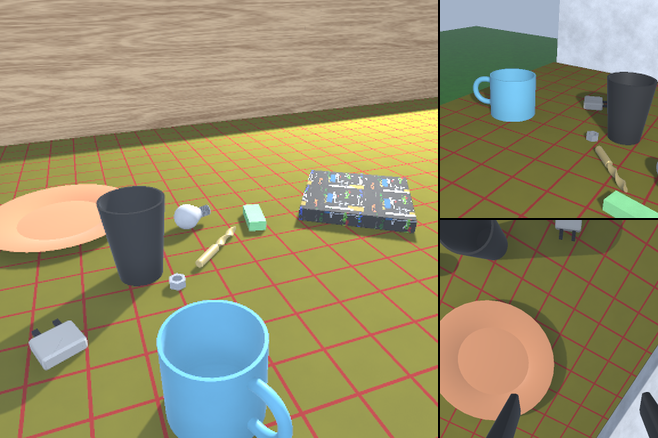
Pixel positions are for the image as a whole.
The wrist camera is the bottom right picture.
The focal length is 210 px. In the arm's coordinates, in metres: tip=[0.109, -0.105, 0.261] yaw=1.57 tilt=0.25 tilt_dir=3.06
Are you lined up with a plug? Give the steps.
Plug: at (568, 226)
Where the gripper would land: (572, 332)
Error right in the image ~ -0.005 m
Error up in the image ~ 0.183 m
Image right, in the arm's axes = (cos(yaw), sin(yaw)) = (cos(1.57), sin(1.57)) = (0.001, 1.000)
Image up, in the arm's axes = (-sin(yaw), cos(yaw)) = (-1.000, 0.001)
Move = error right * image right + error up * image up = -0.005 * (0.001, 1.000) + 0.183 * (-1.000, 0.001) = (-0.183, -0.005) m
New position = tip + move = (0.109, -0.105) + (-0.183, -0.005) = (-0.074, -0.110) m
Distance to move = sqrt((-0.183)**2 + (-0.005)**2) = 0.183 m
Lined up (within 0.02 m)? 0.183 >= 0.02, so no
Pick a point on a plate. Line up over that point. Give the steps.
Plate: at (490, 358)
Where the gripper would land: (572, 332)
Error right in the image ~ -0.161 m
Error up in the image ~ -0.050 m
Image right, in the arm's axes = (cos(yaw), sin(yaw)) = (cos(1.57), sin(1.57)) = (0.001, 1.000)
Image up, in the arm's axes = (-sin(yaw), cos(yaw)) = (-1.000, 0.001)
Move = error right * image right + error up * image up = -0.161 * (0.001, 1.000) + (-0.050) * (-1.000, 0.001) = (0.050, -0.161) m
New position = tip + move = (0.109, -0.105) + (0.050, -0.161) = (0.159, -0.266) m
Distance to move = sqrt(0.050**2 + (-0.161)**2) = 0.169 m
Lined up before moving (within 0.02 m)? 0.169 >= 0.02, so no
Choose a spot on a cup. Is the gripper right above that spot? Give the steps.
Cup: at (472, 237)
Where the gripper would land: (572, 332)
Error right in the image ~ -0.167 m
Error up in the image ~ 0.164 m
Image right, in the arm's axes = (cos(yaw), sin(yaw)) = (cos(1.57), sin(1.57)) = (0.001, 1.000)
Image up, in the arm's axes = (-sin(yaw), cos(yaw)) = (-1.000, 0.001)
Move = error right * image right + error up * image up = -0.167 * (0.001, 1.000) + 0.164 * (-1.000, 0.001) = (-0.164, -0.167) m
New position = tip + move = (0.109, -0.105) + (-0.164, -0.167) = (-0.055, -0.272) m
Distance to move = sqrt((-0.164)**2 + (-0.167)**2) = 0.234 m
Lined up (within 0.02 m)? 0.234 >= 0.02, so no
